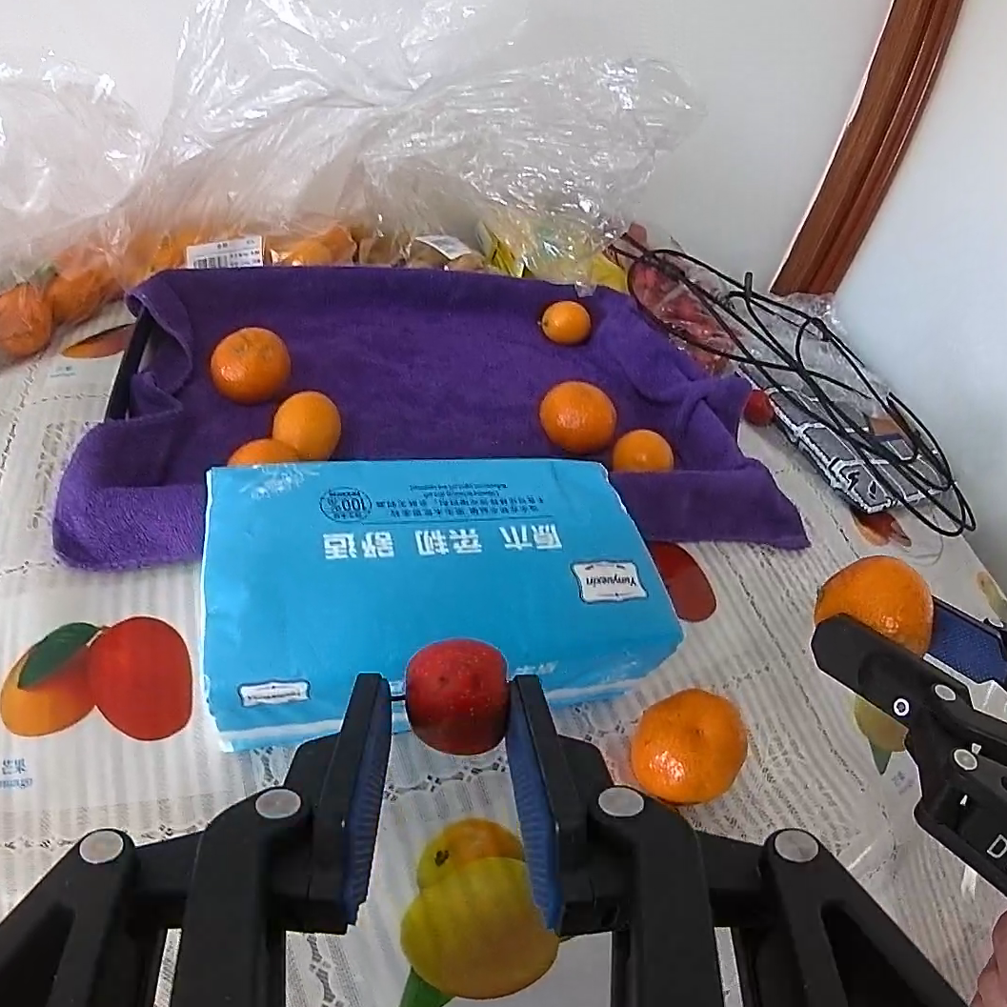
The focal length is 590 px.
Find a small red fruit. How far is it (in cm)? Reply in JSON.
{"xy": [457, 679], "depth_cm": 11.4}
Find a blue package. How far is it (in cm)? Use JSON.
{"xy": [331, 567], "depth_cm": 17.1}
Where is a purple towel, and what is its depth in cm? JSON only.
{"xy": [436, 365], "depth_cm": 35.0}
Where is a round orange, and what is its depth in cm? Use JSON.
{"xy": [691, 739], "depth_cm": 18.1}
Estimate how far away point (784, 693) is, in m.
0.245
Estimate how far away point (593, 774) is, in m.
0.085
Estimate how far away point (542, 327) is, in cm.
40.0
